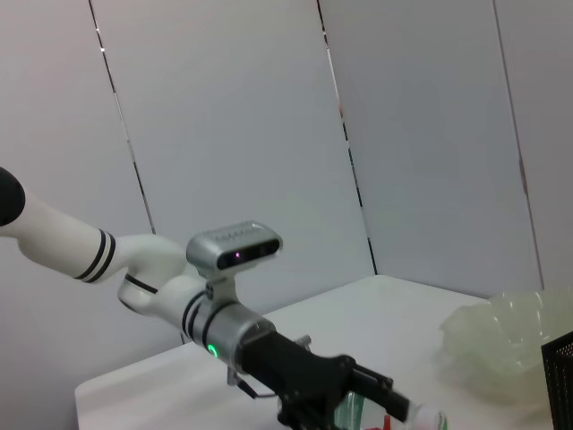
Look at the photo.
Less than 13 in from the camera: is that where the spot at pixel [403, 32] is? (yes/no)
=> no
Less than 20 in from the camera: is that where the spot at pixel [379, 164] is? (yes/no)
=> no
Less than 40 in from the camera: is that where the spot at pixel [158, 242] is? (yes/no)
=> yes
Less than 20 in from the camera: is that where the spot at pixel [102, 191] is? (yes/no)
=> no
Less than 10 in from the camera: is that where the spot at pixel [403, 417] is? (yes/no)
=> no
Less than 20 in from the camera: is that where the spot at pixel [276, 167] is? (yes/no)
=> no
